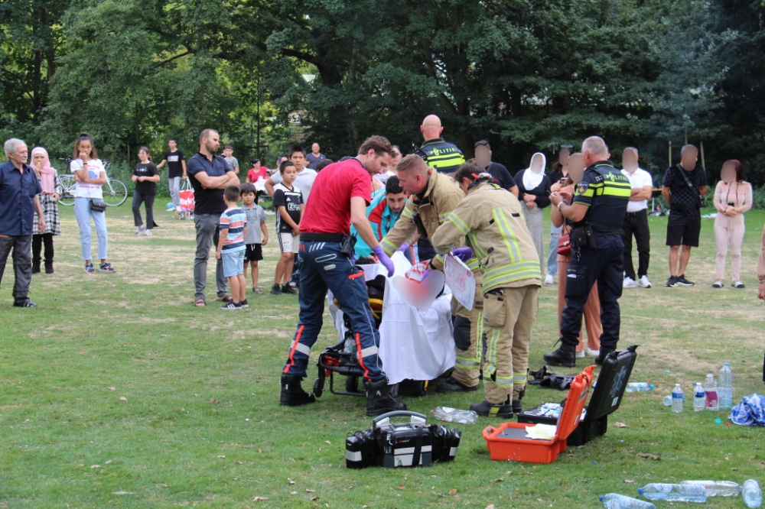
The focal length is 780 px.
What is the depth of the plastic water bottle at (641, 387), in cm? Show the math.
Edges: (625, 387), (654, 386)
Actual size ≈ 25.0 cm
Apparent size = sqrt((654 - 625)^2 + (387 - 386)^2) = 29 px
Depth = focal length * actual size / apparent size = 780 * 25.0 / 29 = 672.4 cm
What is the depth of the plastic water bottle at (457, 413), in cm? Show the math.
Edges: (430, 411), (477, 418)
Actual size ≈ 35.5 cm
Apparent size = sqrt((477 - 430)^2 + (418 - 411)^2) = 48 px
Depth = focal length * actual size / apparent size = 780 * 35.5 / 48 = 576.9 cm
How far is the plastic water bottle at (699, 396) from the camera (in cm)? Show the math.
Edges: (699, 382), (699, 411)
Actual size ≈ 22.8 cm
Apparent size = 411 - 382 = 29 px
Depth = focal length * actual size / apparent size = 780 * 22.8 / 29 = 613.2 cm
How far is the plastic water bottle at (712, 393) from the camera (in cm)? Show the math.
Edges: (709, 372), (712, 410)
Actual size ≈ 29.5 cm
Apparent size = sqrt((712 - 709)^2 + (410 - 372)^2) = 38 px
Depth = focal length * actual size / apparent size = 780 * 29.5 / 38 = 605.5 cm
